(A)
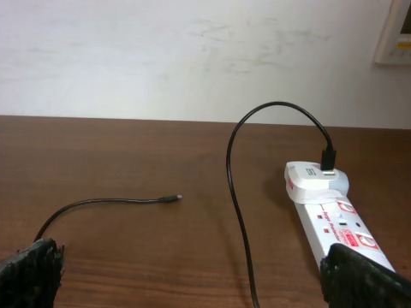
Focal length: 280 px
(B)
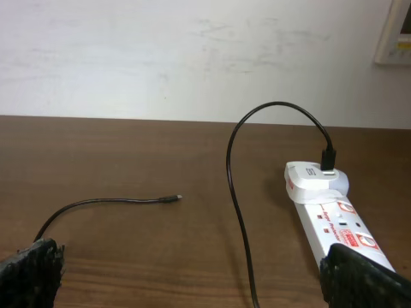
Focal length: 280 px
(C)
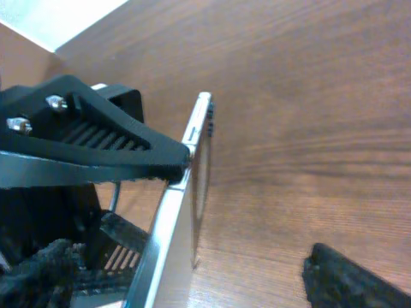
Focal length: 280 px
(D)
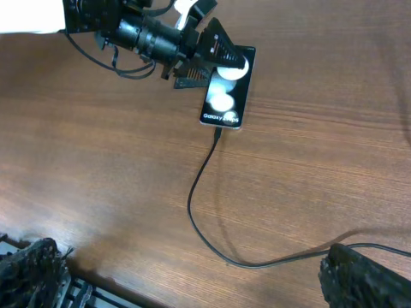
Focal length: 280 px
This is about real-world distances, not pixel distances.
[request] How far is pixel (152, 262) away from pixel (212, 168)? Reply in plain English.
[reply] 17 cm
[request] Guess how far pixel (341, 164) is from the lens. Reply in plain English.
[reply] 39 cm from the camera.
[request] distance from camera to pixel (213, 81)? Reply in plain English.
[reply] 51 cm from the camera.
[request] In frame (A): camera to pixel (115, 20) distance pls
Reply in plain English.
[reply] It's roughly 53 cm from the lens.
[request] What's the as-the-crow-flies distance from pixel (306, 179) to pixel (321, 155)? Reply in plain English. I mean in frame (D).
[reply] Estimated: 4 cm.
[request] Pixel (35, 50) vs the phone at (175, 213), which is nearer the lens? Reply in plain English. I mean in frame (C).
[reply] The phone at (175, 213) is in front.
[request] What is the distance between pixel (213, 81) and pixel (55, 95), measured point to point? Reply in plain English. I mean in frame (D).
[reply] I'd say 41 cm.
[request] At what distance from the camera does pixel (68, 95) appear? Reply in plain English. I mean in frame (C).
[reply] 12 cm, roughly.
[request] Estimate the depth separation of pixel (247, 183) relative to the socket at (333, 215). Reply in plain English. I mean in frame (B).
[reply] My estimate is 10 cm.
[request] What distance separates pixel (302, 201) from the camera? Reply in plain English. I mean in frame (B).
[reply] Looks like 34 cm.
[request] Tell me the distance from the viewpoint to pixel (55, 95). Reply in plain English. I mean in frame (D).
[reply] Roughly 66 cm.
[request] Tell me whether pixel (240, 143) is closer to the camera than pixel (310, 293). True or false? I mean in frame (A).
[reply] false
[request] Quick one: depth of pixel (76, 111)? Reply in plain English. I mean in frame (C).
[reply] Close to 12 cm.
